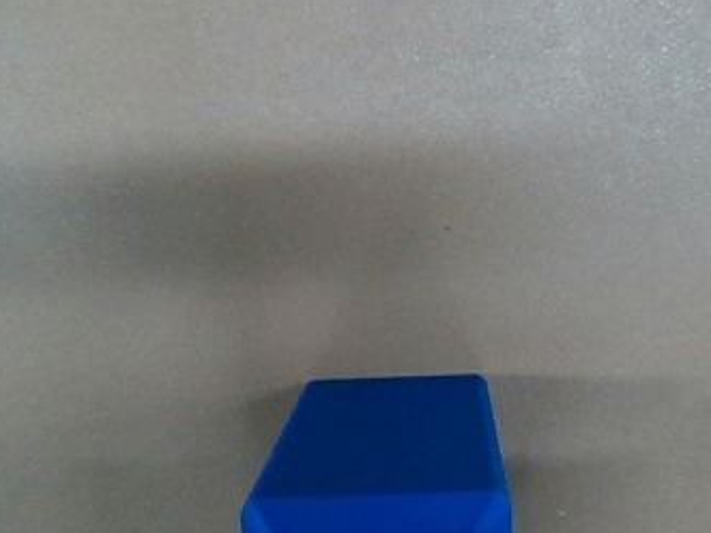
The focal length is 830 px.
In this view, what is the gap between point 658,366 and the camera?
0.653 feet

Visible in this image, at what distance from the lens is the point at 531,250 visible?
19.7 centimetres

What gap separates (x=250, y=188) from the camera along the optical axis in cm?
20.2

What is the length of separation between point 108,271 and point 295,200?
0.049m

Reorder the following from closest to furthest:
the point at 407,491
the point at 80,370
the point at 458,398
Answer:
1. the point at 407,491
2. the point at 458,398
3. the point at 80,370

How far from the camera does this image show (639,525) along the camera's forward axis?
0.677 feet

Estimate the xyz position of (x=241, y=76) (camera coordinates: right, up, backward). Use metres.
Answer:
(-0.026, 0.045, -0.198)

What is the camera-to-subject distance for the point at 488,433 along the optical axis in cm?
16.9

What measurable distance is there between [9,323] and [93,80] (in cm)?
6.4

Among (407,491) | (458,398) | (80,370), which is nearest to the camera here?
(407,491)

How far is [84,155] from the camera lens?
205 mm

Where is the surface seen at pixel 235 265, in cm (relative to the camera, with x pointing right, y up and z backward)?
(-2.9, 0.0, -20.5)

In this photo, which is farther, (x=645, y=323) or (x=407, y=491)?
(x=645, y=323)

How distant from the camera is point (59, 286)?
0.211m

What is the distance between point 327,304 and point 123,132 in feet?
0.207

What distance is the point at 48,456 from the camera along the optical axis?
8.61 inches

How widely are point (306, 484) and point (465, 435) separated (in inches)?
1.39

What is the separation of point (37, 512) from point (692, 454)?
168 mm

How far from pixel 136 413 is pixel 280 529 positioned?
8.3 cm

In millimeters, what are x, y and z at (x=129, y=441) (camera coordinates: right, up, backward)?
(-56, -44, -216)

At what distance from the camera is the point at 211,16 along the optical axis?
19.6 cm

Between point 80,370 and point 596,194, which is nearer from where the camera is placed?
point 596,194
